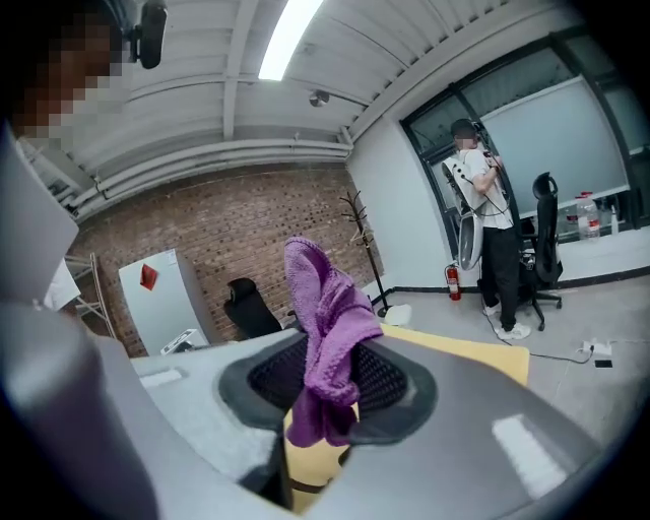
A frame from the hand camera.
Question: i need the depth for the spot at pixel <427, 297>
Measure in feet. Round it.
Answer: 7 feet.

Question: How far does the spot at pixel <285, 202> lie from the point of view of this shot? Measure in feet. Round it.
Answer: 6 feet.

Question: Camera distance of the spot at pixel <389, 179>? Measure in feet. Round it.
Answer: 7 feet.

Question: Please verify whether the lens is less than 3.4 feet from the spot at pixel <200, 205>. (Y/N)
Answer: N.

Question: how far is it the spot at pixel <200, 205> to the spot at pixel <285, 202>
Measure in feet. Round it.
Answer: 4 feet.

Question: Is it the case that the spot at pixel <350, 266> is closer to the camera than the spot at pixel <272, 148>? (Y/N)
Answer: N.

Question: Taking 15 feet as the threshold, is the spot at pixel <453, 229> beyond it from the camera? (Y/N)
Answer: N.

